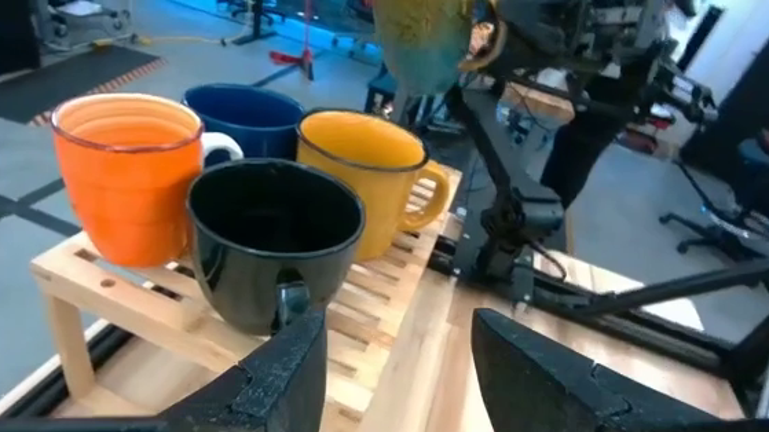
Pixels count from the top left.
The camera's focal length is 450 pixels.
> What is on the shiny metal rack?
The rack is wooden rather than metal, and it has several mugs on it.
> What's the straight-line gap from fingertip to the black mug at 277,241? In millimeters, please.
226 millimeters
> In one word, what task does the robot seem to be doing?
Grasping
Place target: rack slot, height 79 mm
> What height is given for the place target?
79 mm
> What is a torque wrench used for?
It tightens a bolt or nut to a set amount of torque.
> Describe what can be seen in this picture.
A dark gripper reaches toward orange, blue, black and yellow mugs on a slatted wooden rack, with robot equipment and a workshop floor behind.
